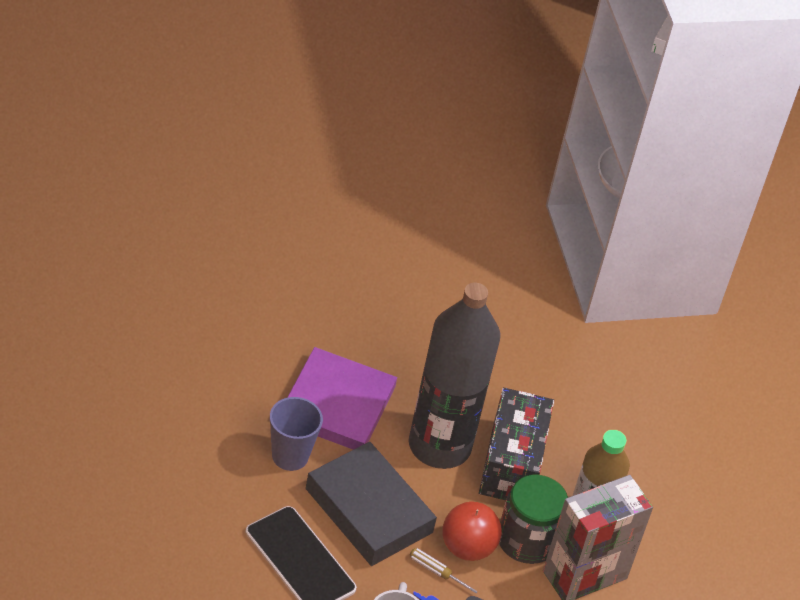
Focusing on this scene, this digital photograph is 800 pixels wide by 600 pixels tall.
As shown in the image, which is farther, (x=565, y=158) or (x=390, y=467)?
(x=565, y=158)

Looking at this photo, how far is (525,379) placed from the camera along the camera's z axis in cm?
317.0

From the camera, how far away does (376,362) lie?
3154mm

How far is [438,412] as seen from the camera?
2961mm

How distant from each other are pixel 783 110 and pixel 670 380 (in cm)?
44.0

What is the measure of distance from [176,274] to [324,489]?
0.448 meters

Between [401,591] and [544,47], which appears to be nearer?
[401,591]

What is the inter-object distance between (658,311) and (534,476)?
45.0 centimetres

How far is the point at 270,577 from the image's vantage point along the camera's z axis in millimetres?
2888

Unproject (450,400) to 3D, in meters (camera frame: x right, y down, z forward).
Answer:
(0.066, 0.131, 2.937)

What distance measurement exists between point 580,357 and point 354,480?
1.417ft

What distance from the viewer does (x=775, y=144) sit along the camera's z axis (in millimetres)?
3047

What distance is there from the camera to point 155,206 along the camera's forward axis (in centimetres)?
329.8

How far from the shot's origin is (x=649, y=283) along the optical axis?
10.561 feet

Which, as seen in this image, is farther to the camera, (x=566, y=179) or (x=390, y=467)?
(x=566, y=179)

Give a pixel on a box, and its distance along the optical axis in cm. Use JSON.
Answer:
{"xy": [370, 503], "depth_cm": 294.2}

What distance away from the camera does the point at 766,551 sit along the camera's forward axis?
3.024 m

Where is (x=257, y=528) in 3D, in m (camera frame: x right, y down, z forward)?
(-0.185, 0.297, 2.926)
